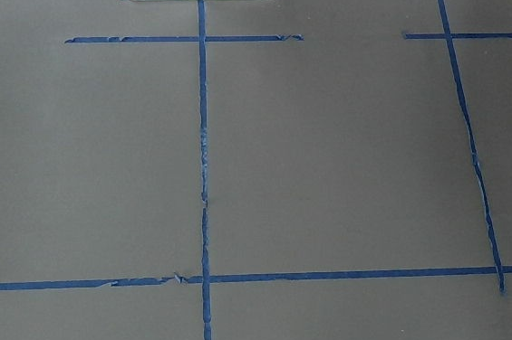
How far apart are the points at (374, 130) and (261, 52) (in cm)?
22.1
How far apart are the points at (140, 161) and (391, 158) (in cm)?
36.9
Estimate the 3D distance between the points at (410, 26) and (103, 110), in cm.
51.3
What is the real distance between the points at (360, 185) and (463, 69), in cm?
28.3
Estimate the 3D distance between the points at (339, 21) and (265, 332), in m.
0.530
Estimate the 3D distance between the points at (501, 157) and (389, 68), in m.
0.220
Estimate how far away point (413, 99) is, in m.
0.970
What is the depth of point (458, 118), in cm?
96.1
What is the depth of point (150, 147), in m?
0.913
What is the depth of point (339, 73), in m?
0.980
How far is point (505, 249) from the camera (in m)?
0.876
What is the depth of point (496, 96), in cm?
97.9
